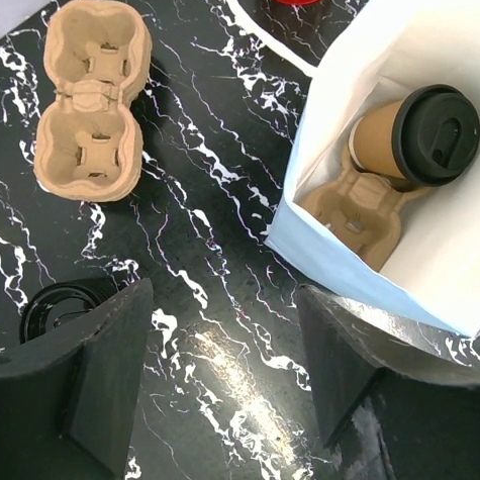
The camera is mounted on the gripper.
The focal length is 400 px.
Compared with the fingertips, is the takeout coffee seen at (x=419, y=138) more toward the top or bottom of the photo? The takeout coffee seen at (x=419, y=138) is nearer the top of the photo than the fingertips.
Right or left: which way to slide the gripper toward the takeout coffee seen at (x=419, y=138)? That's right.
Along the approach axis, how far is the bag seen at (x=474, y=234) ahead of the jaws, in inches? Around 4 in forward.
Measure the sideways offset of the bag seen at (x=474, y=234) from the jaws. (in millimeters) Just about 167 mm to the right.
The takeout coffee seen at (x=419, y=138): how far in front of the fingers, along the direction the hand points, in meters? About 0.20 m.
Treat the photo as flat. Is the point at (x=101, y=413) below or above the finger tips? In the photo, the point at (x=101, y=413) is below the finger tips.
